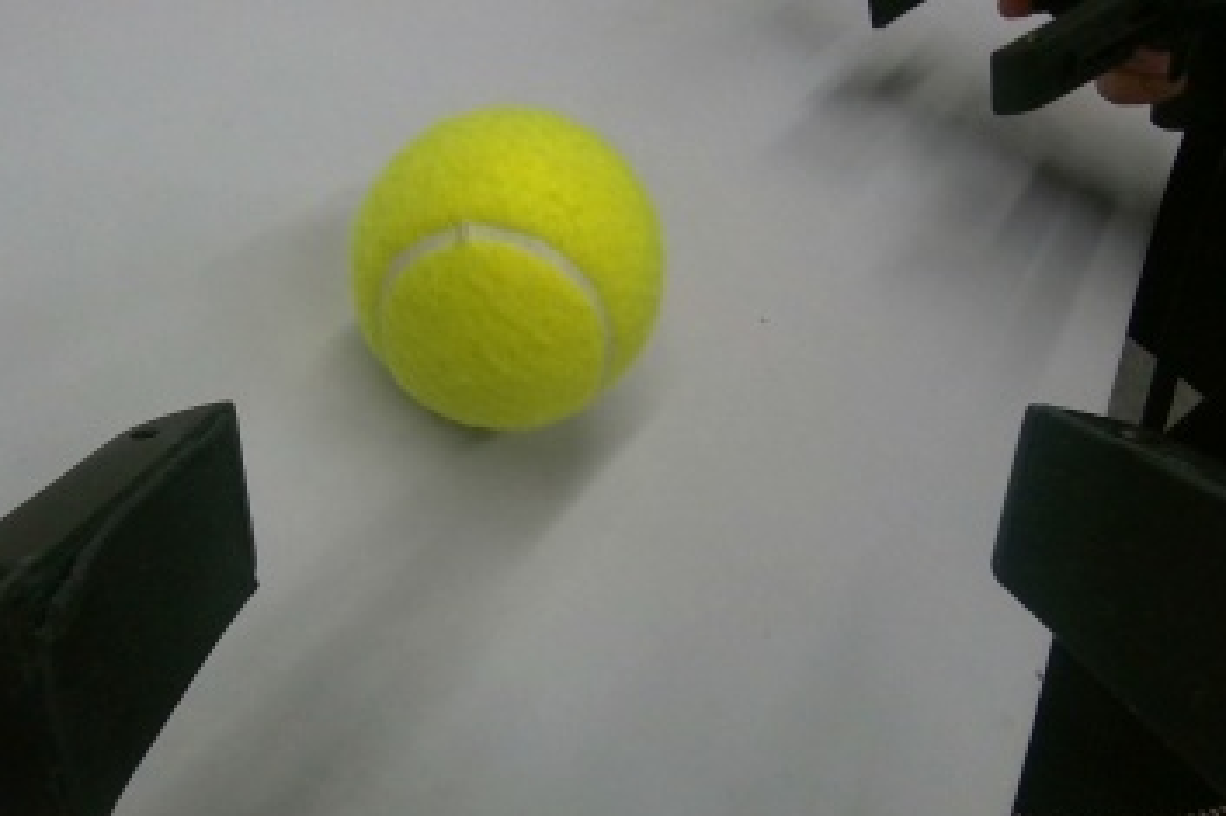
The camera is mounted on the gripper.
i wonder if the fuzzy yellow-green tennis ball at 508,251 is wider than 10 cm nope
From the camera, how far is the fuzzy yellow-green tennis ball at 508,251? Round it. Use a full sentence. In this image, the depth of the fuzzy yellow-green tennis ball at 508,251 is roughly 13 cm.
